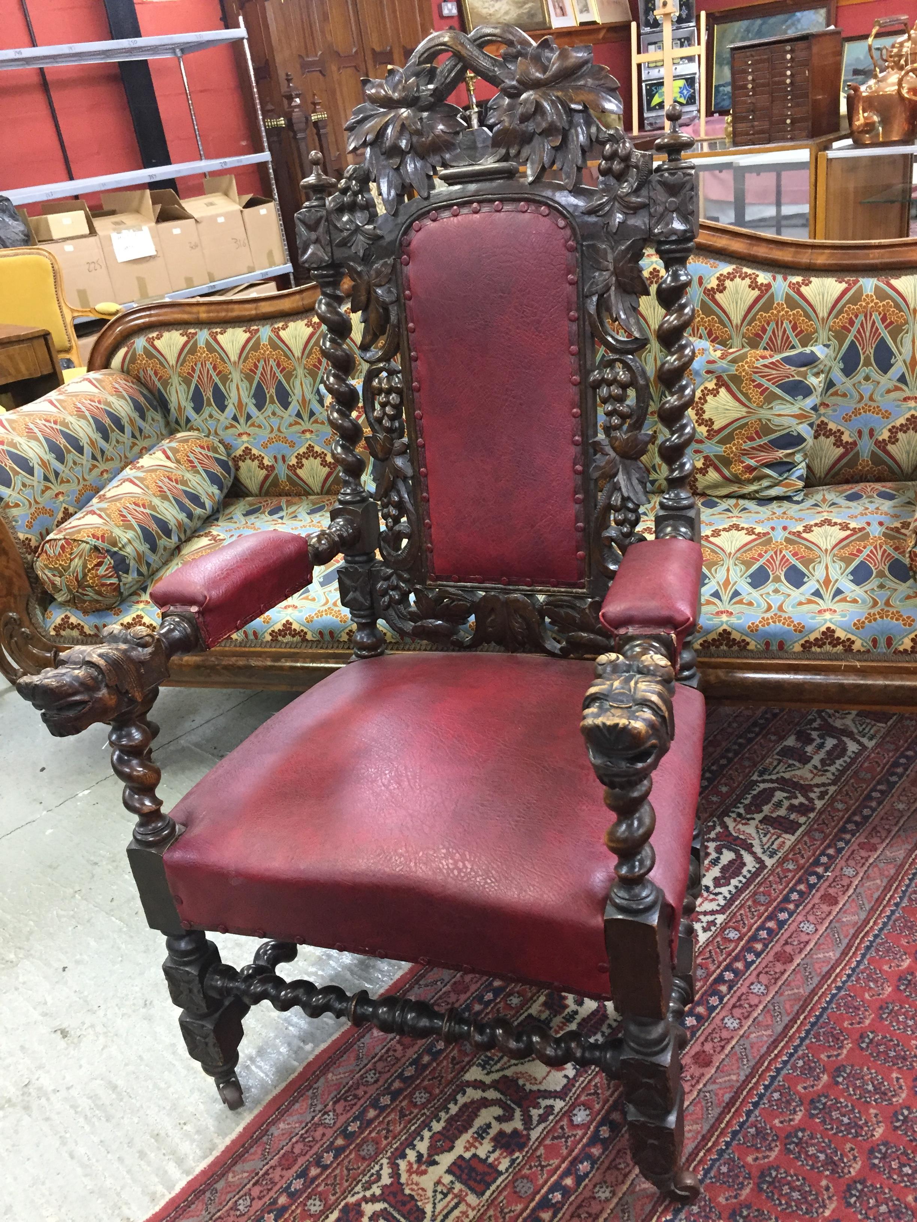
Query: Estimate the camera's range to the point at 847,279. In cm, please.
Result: 223.7 centimeters
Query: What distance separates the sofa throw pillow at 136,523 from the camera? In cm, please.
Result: 233.5 centimeters
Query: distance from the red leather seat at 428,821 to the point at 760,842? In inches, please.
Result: 30.7 inches
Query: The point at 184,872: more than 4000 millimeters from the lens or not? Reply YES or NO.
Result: NO
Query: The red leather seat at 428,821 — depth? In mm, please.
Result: 1423 millimeters
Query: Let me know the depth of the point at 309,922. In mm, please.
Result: 1449 millimeters
